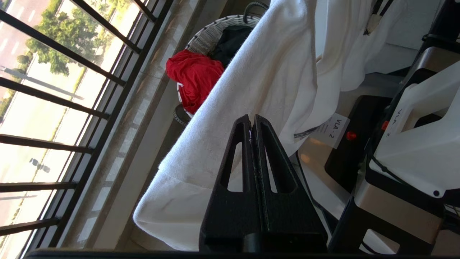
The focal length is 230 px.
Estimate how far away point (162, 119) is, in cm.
96.9
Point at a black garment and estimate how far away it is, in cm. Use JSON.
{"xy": [235, 33], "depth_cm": 77.7}
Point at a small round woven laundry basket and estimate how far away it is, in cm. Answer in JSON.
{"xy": [202, 44], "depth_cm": 83.2}
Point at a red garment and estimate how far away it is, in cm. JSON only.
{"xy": [194, 70], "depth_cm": 73.7}
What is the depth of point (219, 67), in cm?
74.4
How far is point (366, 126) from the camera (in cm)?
70.4
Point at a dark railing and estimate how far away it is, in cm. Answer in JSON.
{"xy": [47, 227], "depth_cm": 81.2}
